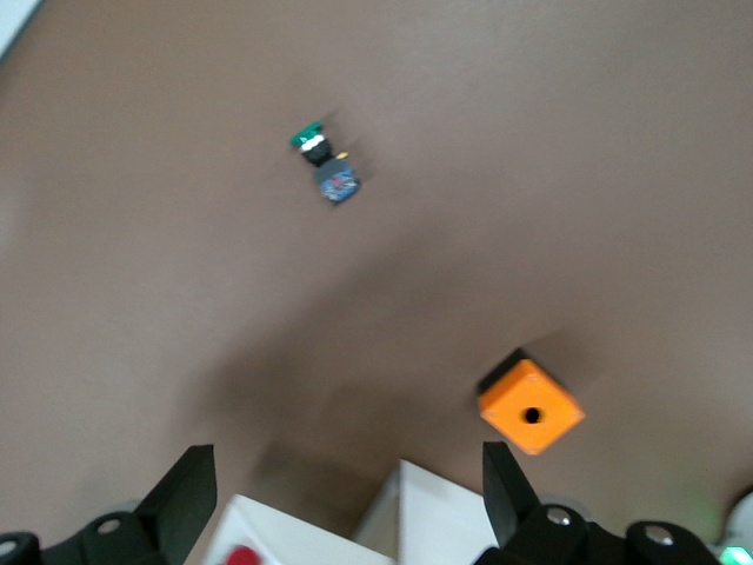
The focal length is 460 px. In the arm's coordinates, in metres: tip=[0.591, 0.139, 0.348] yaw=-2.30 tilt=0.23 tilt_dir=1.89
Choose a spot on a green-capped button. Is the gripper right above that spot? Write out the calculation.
Green-capped button: pixel (324, 165)
Spot straight below the gripper: (404, 238)
Gap right in the picture ≈ -0.076 m
Gap up in the picture ≈ 0.079 m
Picture right, in the arm's axes = (cos(yaw), sin(yaw)) = (cos(-2.30), sin(-2.30)) = (-0.666, -0.746)
Picture up, in the arm's axes = (-sin(yaw), cos(yaw)) = (0.746, -0.666)
Move = gap right × picture right + gap up × picture up = -0.076 × (-0.666, -0.746) + 0.079 × (0.746, -0.666) = (0.110, 0.004) m
New position = tip + move = (0.591, 0.139) + (0.110, 0.004) = (0.701, 0.143) m
Length of the move = √(0.110² + 0.004²) = 0.110 m
Lined up (within 0.02 m)? 0.110 ≥ 0.02, so no
